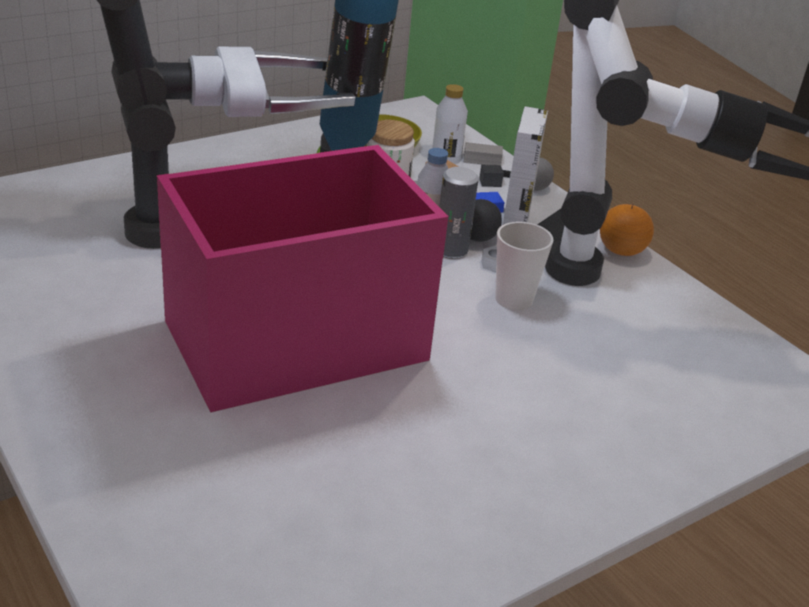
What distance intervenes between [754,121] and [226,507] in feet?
2.669

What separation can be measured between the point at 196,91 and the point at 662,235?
214.7cm

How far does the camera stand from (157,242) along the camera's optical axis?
153.5 cm

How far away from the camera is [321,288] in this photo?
122.8 cm

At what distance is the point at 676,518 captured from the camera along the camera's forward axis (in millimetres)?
1181

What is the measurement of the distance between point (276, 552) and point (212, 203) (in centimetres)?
46.3

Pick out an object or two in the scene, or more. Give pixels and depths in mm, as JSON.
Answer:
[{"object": "can", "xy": [458, 209], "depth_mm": 1540}, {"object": "bottle", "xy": [357, 69], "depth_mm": 1478}]

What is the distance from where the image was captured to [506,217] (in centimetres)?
164.1

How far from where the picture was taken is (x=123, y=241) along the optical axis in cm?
155.3

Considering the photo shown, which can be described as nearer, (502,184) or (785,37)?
(502,184)

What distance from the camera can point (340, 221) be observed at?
1.426 meters

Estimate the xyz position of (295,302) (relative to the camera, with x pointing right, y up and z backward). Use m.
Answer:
(-0.128, 0.001, -1.221)

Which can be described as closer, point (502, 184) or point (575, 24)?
point (575, 24)

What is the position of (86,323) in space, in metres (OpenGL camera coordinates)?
(-0.422, -0.027, -1.380)

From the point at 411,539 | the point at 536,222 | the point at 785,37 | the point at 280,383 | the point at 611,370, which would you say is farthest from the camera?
the point at 785,37

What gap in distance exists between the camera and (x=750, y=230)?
336.1cm

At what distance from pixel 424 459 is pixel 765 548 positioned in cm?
128.5

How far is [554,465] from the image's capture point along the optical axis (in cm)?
123.3
